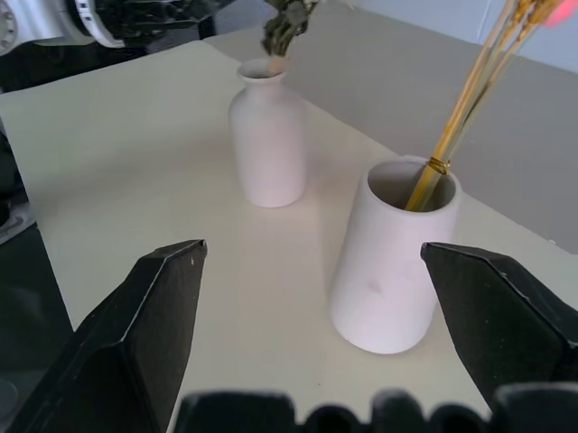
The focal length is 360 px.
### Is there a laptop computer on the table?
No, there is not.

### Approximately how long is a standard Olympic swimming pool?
A standard Olympic swimming pool is 50 metres long.

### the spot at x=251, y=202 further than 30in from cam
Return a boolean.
false

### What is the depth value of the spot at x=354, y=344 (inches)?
10.6

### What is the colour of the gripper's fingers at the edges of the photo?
The gripper's fingers are black.

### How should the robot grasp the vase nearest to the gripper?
Gently, around its sides, keeping it upright.

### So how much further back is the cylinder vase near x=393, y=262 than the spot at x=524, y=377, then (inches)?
5.5

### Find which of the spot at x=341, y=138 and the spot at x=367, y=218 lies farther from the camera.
spot at x=341, y=138

